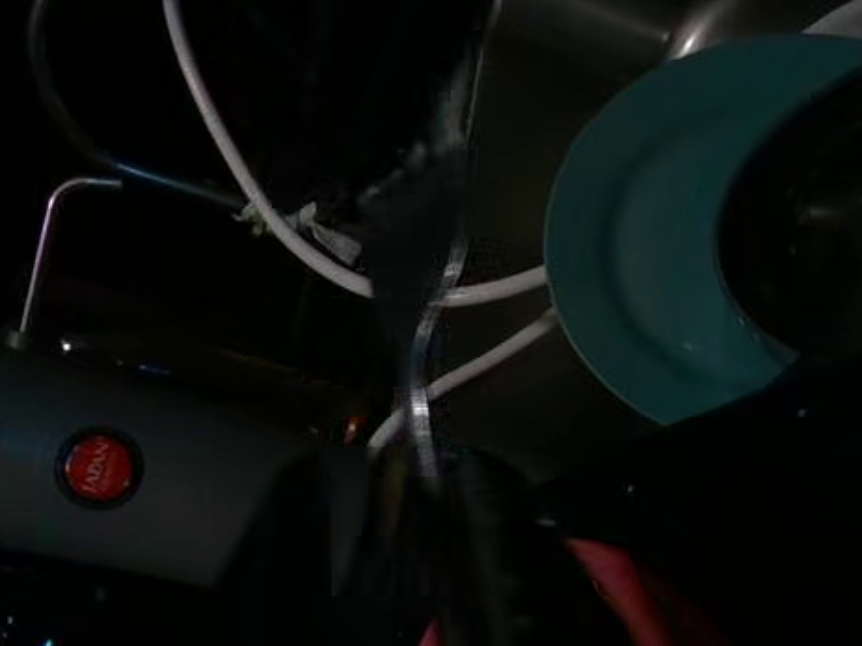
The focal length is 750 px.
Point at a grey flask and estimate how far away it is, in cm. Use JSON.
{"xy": [120, 481], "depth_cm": 43.5}
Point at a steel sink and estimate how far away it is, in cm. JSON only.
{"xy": [609, 54], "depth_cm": 54.0}
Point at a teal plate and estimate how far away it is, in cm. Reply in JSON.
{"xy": [637, 257], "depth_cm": 36.3}
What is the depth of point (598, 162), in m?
0.356
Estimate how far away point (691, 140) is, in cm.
34.4
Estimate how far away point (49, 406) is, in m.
0.436
